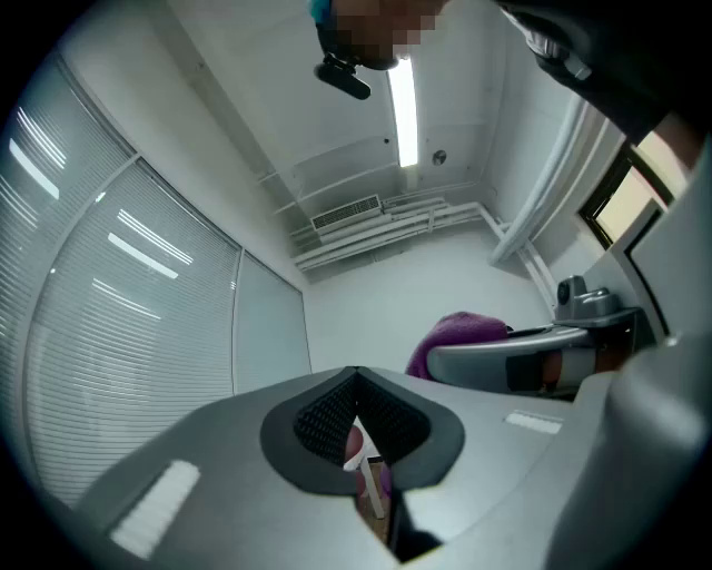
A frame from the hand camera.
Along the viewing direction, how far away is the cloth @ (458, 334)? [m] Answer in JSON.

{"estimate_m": 0.10}

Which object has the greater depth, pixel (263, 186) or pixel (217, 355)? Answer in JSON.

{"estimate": "pixel (263, 186)"}

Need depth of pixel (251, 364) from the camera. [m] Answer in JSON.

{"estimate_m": 1.04}

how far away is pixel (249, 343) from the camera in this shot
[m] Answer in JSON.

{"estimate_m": 1.10}

